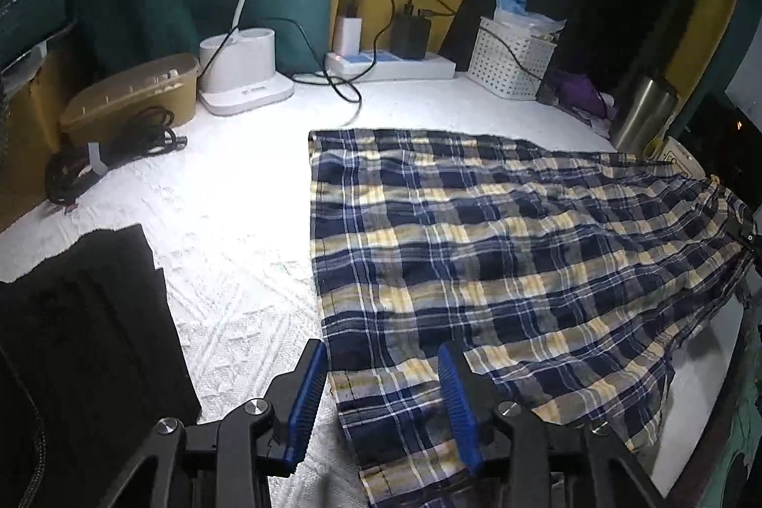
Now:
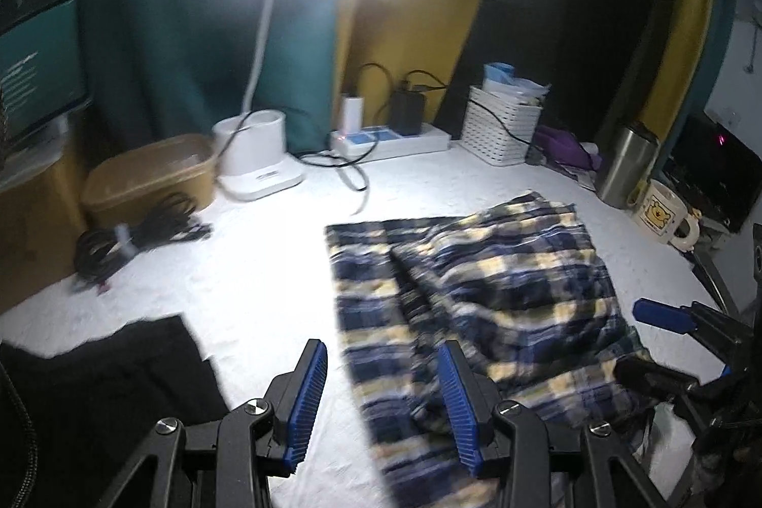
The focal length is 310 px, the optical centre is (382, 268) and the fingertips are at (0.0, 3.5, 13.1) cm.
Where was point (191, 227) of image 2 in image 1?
[165, 139]
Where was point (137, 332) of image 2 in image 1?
[90, 241]
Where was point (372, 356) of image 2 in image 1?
[348, 259]
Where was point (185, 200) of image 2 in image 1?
[162, 112]
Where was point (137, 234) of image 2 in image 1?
[109, 150]
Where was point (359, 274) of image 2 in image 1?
[343, 178]
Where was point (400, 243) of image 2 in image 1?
[392, 151]
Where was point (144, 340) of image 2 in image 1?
[95, 249]
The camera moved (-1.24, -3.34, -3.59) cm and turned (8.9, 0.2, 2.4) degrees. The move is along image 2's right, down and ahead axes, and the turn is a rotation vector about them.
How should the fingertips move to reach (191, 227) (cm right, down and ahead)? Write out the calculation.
Same point in image 1: (165, 139)
Lens distortion: too large to triangulate
Depth by eye ~ 26.9 cm
Right of the camera ~ -19.3 cm
Down from the camera ~ -4.2 cm
Offset = (right, down, depth) - fingertips = (-19.3, -4.2, 26.9) - (0.0, 3.5, 13.1) = (-19.3, -7.7, 13.8) cm
Is that point where the fingertips would close? no
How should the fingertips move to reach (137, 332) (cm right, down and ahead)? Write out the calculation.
Same point in image 1: (90, 241)
Lens distortion: too large to triangulate
Depth by eye ~ 16.7 cm
Right of the camera ~ -17.5 cm
Down from the camera ~ 4.6 cm
Offset = (right, down, depth) - fingertips = (-17.5, 4.6, 16.7) - (0.0, 3.5, 13.1) = (-17.5, 1.1, 3.6) cm
Is that point where the fingertips would close? no
